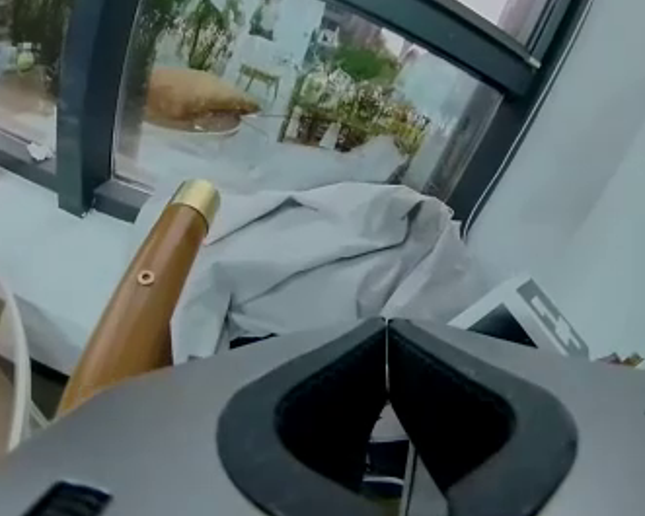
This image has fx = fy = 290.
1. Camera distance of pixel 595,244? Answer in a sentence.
It's 42.9 cm away.
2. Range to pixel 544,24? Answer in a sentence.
It's about 37.4 cm away.
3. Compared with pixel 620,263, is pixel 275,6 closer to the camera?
No.
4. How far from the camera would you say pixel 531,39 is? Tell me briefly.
Approximately 40.9 cm.
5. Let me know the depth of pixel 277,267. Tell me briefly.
Depth: 50.1 cm.
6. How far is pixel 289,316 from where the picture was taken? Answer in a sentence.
I'd say 51.4 cm.
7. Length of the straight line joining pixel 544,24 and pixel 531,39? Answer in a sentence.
The distance is about 4.8 cm.
